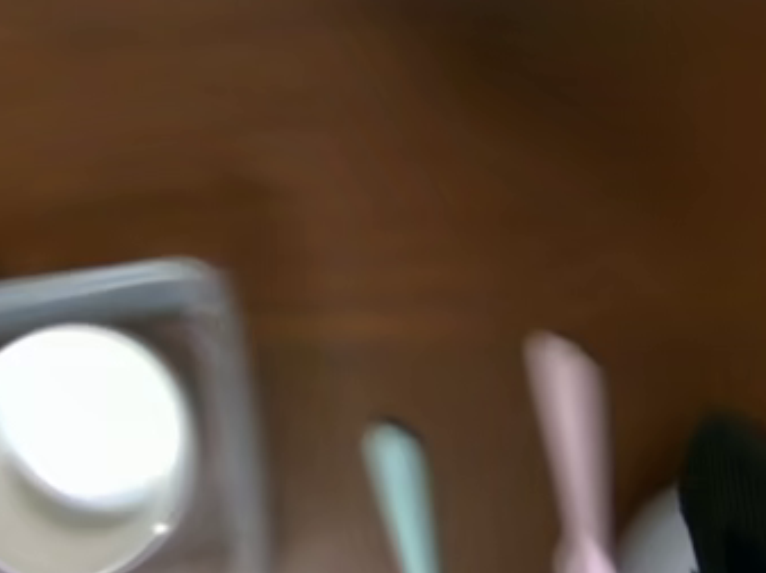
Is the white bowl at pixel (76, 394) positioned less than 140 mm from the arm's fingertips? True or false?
false
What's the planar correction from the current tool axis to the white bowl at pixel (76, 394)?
133 mm to the left, 195 mm down
